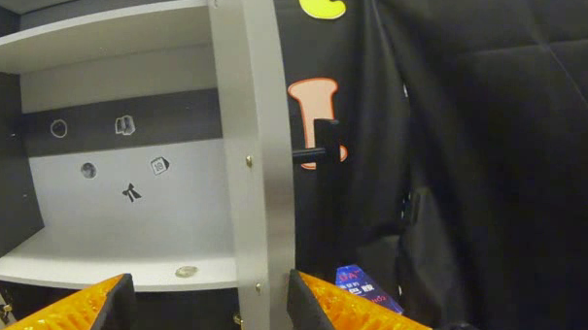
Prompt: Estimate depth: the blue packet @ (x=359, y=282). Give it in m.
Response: 0.717 metres, roughly.

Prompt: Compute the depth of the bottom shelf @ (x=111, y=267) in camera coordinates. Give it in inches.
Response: It's 17.5 inches away.

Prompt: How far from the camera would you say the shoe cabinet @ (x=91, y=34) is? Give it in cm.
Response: It's roughly 34.3 centimetres from the lens.

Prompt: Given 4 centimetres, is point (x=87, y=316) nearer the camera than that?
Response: no

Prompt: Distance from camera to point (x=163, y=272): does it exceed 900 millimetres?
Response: no

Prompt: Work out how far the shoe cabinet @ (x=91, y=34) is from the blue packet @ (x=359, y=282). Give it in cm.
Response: About 80.1 centimetres.

